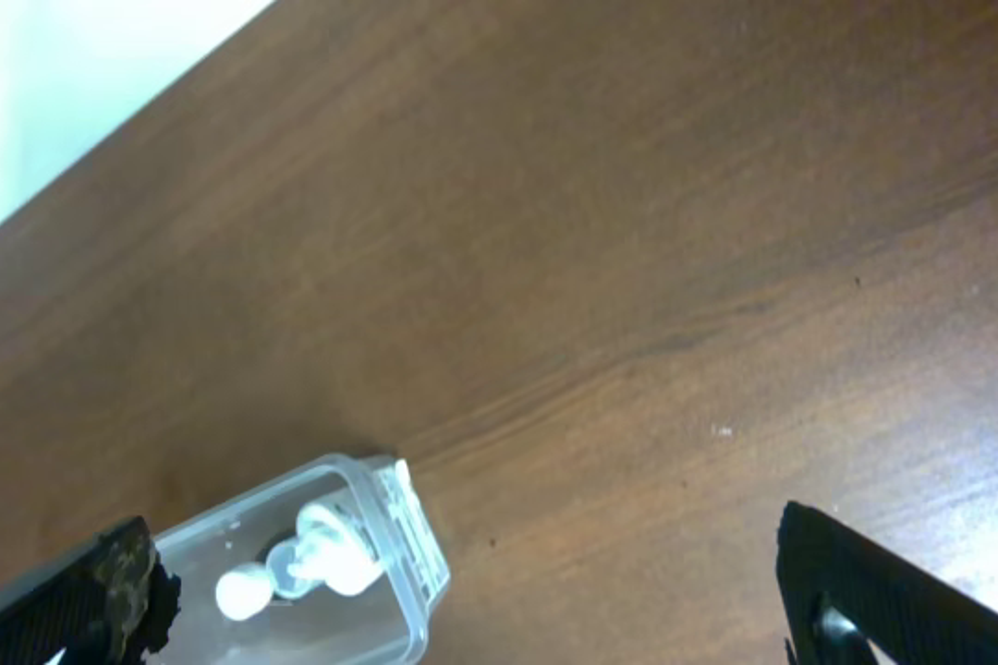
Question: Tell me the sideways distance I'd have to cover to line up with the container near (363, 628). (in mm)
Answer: Left: 63 millimeters.

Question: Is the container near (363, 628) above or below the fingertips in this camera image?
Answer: Below.

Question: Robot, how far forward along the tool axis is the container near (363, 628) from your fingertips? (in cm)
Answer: 25.6 centimeters.

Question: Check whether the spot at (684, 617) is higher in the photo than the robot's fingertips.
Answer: No.

